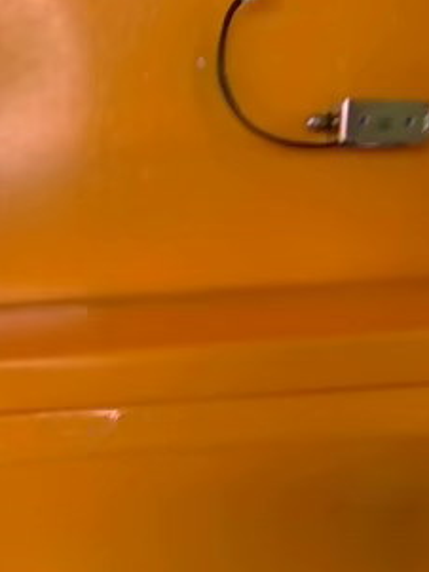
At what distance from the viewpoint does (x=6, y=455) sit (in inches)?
7.39

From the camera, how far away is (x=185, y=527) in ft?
0.898

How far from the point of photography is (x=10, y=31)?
0.245 metres

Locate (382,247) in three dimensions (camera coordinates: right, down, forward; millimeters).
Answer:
(58, -13, 268)

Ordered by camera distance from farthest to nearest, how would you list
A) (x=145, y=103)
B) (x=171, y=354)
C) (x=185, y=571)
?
(x=185, y=571) > (x=145, y=103) > (x=171, y=354)

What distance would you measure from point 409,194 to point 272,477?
11.2 cm

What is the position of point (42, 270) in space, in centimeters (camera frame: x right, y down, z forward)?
(-6.0, -0.5, 25.7)

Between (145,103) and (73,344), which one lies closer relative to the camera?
(73,344)

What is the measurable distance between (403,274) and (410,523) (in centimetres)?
9.6

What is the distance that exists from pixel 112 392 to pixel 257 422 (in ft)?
0.127

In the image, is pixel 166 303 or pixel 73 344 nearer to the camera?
pixel 73 344

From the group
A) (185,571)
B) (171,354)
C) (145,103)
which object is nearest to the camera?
(171,354)

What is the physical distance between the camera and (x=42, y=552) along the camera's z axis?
269mm

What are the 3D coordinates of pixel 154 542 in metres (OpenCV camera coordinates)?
(-0.022, 0.097, 0.273)

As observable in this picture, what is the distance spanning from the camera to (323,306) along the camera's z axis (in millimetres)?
248

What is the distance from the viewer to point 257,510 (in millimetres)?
276

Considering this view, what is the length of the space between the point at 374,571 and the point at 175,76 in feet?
0.645

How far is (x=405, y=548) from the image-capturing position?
28.5 cm

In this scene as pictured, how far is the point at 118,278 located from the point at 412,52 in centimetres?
12.4

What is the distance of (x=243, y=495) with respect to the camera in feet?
0.900

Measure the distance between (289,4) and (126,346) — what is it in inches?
5.21

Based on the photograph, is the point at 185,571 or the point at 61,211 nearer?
the point at 61,211

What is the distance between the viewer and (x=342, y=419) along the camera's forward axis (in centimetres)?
19.8
